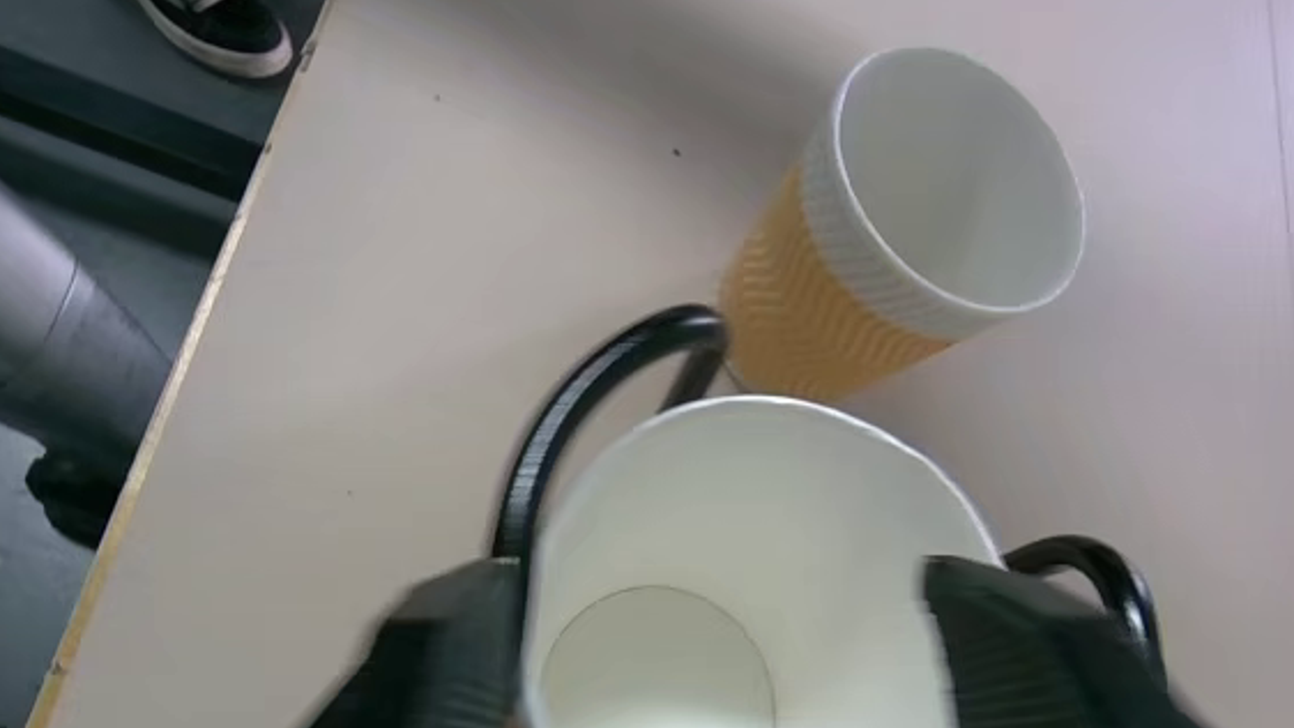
What would a ruler say the cup at (922, 224) is, lengthwise, in millimetres? Tell me briefly. -> It's 91 mm long.
What's the distance to the cup at (922, 224) from the camera position, in millimetres? Tell me briefly. -> I'd say 249 mm.
Let me know whether the cup at (922, 224) exceeds 50 mm in width. -> yes
